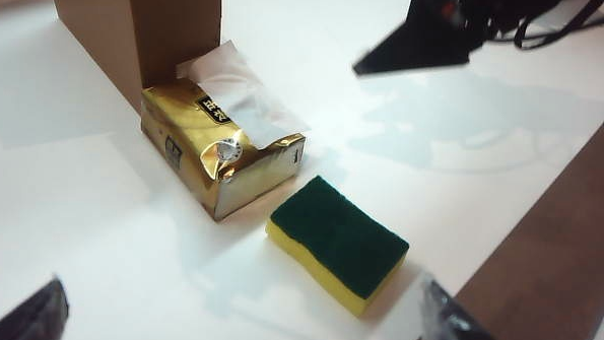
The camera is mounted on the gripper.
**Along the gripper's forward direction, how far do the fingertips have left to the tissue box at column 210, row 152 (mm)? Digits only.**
263

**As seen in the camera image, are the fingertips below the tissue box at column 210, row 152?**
Yep

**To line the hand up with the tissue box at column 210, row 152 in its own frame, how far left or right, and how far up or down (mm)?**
left: 59; down: 141

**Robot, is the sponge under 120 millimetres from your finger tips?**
Nope

